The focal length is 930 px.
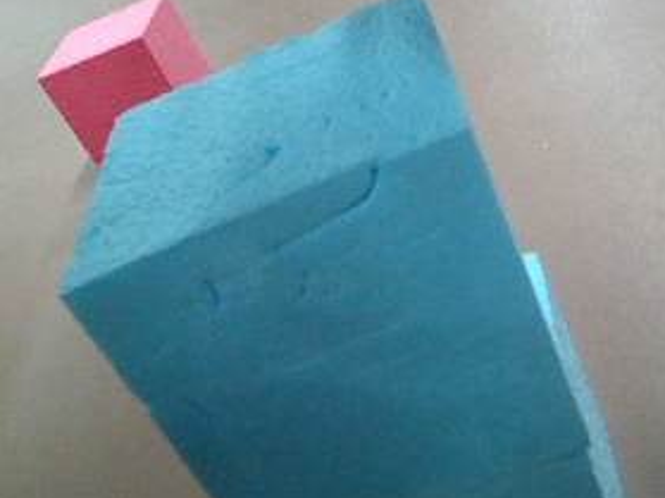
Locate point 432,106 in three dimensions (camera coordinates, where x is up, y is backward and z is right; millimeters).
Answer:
(19, -121, 13)

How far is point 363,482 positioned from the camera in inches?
5.82

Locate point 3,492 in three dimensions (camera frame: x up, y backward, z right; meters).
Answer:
(-0.080, -0.310, -0.107)

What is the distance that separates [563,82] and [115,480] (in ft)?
0.734

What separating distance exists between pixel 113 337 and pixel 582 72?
11.01 inches

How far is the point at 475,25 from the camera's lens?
441 millimetres

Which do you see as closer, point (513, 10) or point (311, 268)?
point (311, 268)

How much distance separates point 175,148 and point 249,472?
5.2cm

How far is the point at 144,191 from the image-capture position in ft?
0.450

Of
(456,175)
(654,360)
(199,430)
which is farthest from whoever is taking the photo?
(654,360)

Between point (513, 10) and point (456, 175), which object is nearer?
point (456, 175)

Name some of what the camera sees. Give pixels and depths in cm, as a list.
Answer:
- top block (301, 249): 12.3 cm

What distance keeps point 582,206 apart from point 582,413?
0.502 feet

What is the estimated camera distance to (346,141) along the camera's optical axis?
123 millimetres

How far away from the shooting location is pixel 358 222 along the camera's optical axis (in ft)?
0.395

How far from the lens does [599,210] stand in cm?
29.0

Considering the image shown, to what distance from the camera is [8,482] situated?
1.030 ft

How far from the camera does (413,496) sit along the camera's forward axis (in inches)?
5.91
